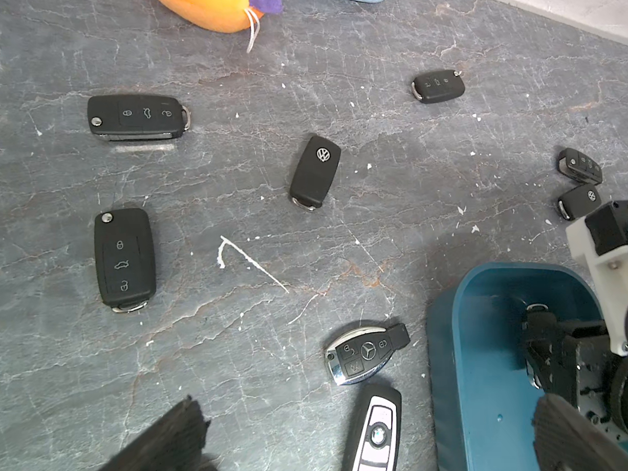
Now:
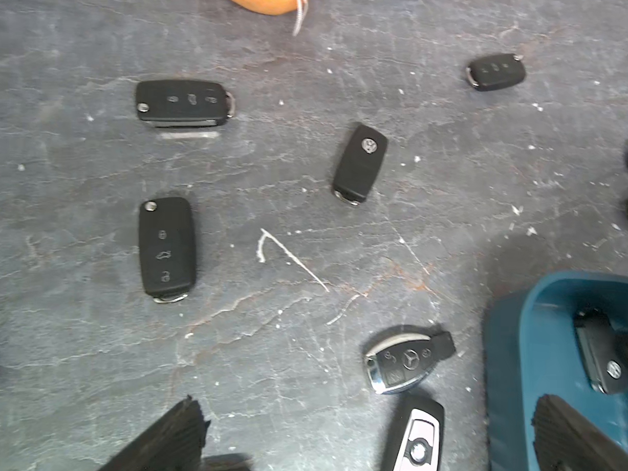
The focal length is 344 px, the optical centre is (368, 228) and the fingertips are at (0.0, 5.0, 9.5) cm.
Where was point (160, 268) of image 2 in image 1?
[119, 277]
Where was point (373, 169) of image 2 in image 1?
[328, 176]
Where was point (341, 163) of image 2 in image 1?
[296, 171]
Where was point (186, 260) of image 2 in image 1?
[145, 269]
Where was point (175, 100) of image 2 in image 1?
[130, 114]
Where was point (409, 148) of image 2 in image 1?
[361, 156]
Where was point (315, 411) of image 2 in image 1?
[278, 407]
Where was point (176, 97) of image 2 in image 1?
[131, 111]
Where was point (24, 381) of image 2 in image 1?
out of view
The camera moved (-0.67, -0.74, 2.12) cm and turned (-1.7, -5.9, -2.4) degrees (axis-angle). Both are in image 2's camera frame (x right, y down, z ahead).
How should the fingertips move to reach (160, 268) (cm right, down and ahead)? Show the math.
Same point in image 1: (119, 277)
Lens distortion: small
Corrected for the turn = (119, 277) rotated by (1.7, 5.9, 2.4) degrees = (169, 255)
Shift in y = 255 - 268 = -13 px
Pixels from centre = 255 - 228 = 27 px
Depth = (focal length × move down - pixels from centre × move ahead) / shift = (344 × (-0.74) - 27 × 2.12) / (-13) = (-254.56 - 57.24) / (-13) = -311.8 / (-13) = 24.0 cm
Right of the camera ≈ -14.5 cm
Down from the camera ≈ 2.6 cm
From the fingertips = (right, down, depth) - fingertips = (-14.5, 2.6, 24.0) - (0.0, 5.0, 9.5) = (-14.5, -2.4, 14.5) cm
Between the fingers? no
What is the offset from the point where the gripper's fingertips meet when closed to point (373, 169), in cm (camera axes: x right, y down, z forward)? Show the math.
Same point in image 1: (328, 176)
Lens distortion: small
Corrected for the turn = (328, 176) rotated by (1.7, 5.9, 2.4) degrees = (366, 165)
Shift in x = 366 - 373 = -7 px, too small to triangulate
Depth by eye ≈ 29.5 cm
Right of the camera ≈ 0.5 cm
Down from the camera ≈ -4.7 cm
From the fingertips = (right, down, depth) - fingertips = (0.5, -4.7, 29.5) - (0.0, 5.0, 9.5) = (0.5, -9.7, 20.0) cm
Between the fingers? no
